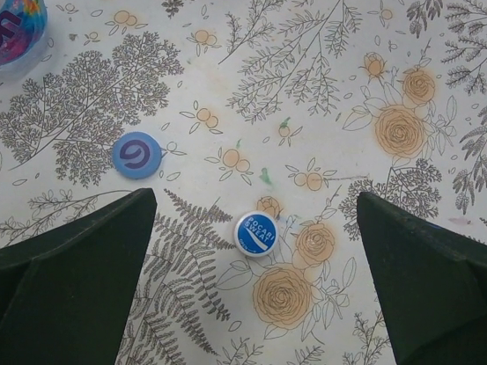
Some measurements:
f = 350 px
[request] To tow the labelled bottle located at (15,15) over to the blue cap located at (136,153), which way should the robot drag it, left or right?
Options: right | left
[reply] right
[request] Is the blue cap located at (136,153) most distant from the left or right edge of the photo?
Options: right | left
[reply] right
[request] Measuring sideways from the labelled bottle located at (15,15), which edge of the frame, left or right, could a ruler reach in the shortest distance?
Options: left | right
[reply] left
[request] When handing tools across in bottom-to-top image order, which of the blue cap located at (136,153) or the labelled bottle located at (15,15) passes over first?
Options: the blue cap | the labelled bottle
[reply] the blue cap
